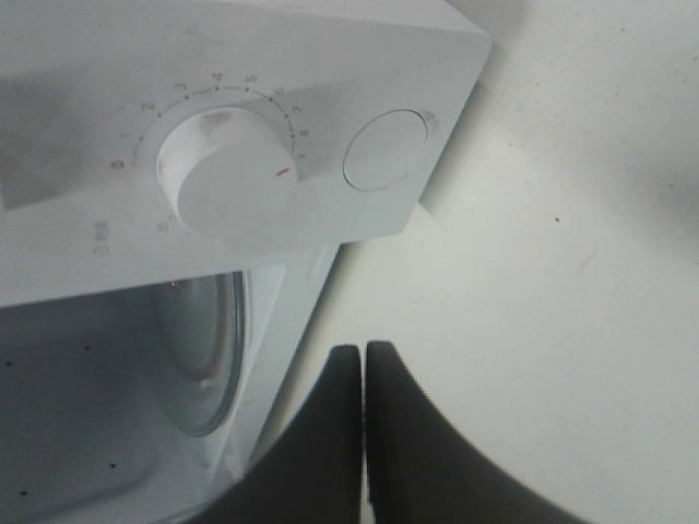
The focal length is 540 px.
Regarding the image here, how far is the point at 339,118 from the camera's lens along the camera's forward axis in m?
0.159

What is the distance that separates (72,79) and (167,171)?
0.030 metres

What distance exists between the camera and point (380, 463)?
0.088 metres

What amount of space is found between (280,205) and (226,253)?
3.7 cm

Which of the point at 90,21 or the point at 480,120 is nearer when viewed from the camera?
the point at 90,21

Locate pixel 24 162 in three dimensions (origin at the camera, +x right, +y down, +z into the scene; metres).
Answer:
(-0.077, -0.019, 0.130)

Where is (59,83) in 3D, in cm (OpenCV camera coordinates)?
(-6.4, -3.5, 12.1)

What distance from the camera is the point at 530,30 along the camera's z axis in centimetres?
18.9

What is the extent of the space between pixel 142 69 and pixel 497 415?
0.172 m

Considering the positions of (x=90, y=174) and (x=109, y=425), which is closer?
(x=90, y=174)

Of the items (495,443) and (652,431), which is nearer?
(652,431)

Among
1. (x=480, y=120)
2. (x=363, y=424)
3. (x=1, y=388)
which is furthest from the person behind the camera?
(x=1, y=388)

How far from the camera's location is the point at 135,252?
16.6cm

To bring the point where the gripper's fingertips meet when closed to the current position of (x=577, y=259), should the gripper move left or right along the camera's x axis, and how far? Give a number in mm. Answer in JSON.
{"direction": "right", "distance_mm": 73}

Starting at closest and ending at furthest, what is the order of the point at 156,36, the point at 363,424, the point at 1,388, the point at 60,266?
the point at 363,424 < the point at 156,36 < the point at 60,266 < the point at 1,388

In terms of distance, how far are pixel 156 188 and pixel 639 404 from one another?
152 millimetres

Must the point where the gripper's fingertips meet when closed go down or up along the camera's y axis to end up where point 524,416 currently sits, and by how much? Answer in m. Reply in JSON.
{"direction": "down", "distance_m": 0.032}

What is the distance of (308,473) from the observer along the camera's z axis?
0.069m

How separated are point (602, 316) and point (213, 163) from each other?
125mm

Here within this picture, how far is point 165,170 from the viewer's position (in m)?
0.140

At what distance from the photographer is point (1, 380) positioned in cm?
42.9

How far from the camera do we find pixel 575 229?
17.8 centimetres

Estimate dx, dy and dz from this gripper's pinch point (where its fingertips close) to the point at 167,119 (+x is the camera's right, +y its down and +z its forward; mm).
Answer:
(-46, -62, 17)

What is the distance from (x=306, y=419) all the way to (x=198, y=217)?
7.8cm

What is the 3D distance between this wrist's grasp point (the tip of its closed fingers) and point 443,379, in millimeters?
126

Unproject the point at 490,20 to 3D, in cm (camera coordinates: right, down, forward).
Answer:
(5.2, -8.2, 20.3)

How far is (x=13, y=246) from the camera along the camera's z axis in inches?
5.80
